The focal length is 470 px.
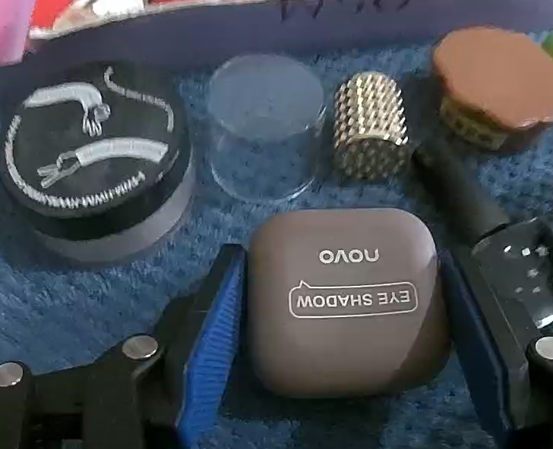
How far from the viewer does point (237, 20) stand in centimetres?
16.3

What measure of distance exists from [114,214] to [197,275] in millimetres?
33

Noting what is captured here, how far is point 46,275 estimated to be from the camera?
139 mm

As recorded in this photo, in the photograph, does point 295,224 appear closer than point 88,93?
Yes

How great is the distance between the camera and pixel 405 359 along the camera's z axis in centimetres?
10.4

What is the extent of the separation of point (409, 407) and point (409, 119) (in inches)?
4.38

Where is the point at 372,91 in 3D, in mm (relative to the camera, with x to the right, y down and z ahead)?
(33, -46, 154)

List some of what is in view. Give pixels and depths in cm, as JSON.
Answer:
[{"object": "purple cardboard tray", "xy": [272, 33], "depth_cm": 17.6}]

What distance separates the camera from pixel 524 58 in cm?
16.8

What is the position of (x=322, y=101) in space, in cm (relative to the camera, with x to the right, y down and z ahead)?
(1.4, -3.8, 14.0)

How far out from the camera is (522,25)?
21.2cm

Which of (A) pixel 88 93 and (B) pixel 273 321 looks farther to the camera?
(A) pixel 88 93

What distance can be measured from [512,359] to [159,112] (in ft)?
0.379

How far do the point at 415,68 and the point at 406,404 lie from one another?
0.144 metres

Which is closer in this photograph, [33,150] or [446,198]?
[33,150]

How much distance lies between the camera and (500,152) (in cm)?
17.0

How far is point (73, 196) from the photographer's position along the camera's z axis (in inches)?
4.76

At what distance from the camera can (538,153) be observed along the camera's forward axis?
0.561 ft
